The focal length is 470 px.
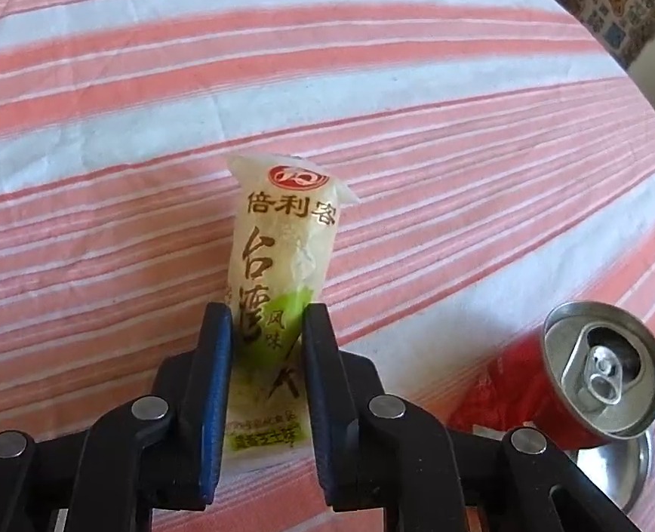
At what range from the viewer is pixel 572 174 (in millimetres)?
217

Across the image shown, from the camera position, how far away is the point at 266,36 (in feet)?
0.627

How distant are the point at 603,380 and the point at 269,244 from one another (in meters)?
0.097

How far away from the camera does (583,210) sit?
0.207m

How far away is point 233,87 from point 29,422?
0.140m

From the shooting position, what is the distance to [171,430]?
6.9cm

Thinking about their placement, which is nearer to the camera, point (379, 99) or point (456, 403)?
point (456, 403)

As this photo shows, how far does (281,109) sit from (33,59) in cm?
10.5

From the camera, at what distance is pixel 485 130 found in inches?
8.17

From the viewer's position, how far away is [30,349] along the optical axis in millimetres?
108

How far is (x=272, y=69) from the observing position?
0.598 feet

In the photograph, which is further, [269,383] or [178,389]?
[269,383]

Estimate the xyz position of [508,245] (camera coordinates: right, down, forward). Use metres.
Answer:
(0.073, -0.006, 0.178)

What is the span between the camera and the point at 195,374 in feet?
0.263

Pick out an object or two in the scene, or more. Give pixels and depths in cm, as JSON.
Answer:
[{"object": "can", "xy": [607, 373], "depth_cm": 11.0}, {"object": "striped tablecloth", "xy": [3, 94], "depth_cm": 13.7}]

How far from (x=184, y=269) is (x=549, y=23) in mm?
337

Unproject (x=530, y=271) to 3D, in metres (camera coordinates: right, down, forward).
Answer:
(0.082, 0.004, 0.177)

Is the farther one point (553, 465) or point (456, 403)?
point (456, 403)
